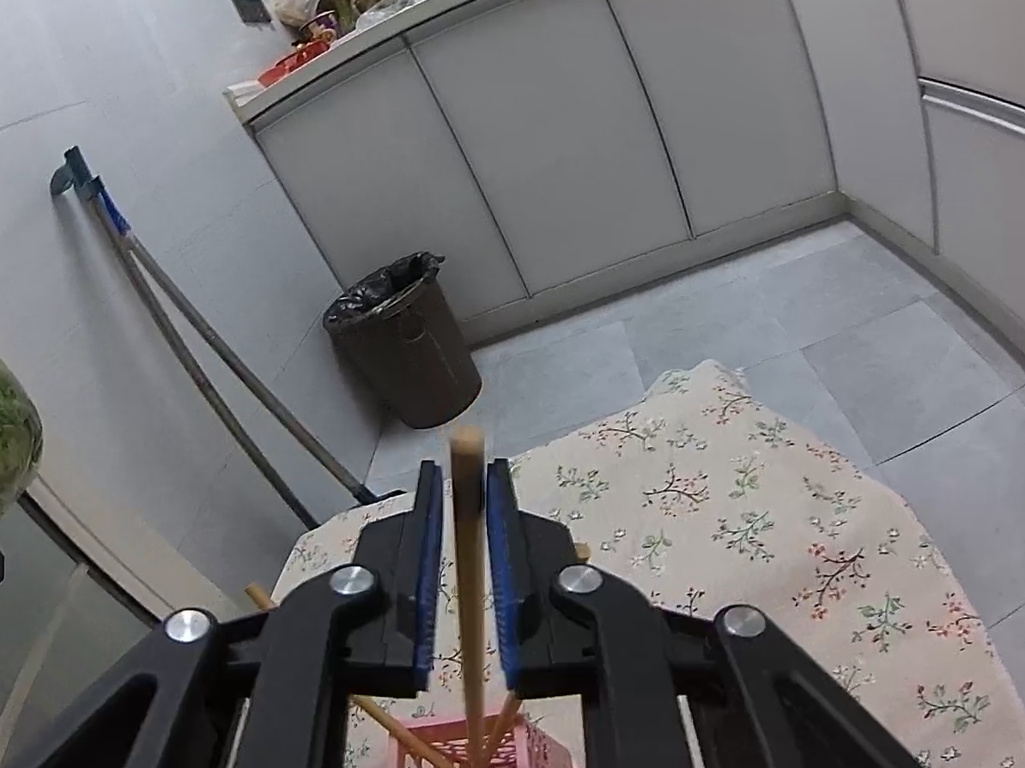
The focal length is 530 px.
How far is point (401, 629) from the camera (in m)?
0.07
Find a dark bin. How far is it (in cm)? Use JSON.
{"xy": [393, 324], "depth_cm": 99.0}
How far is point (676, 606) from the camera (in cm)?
30.9
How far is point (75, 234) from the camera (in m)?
0.56
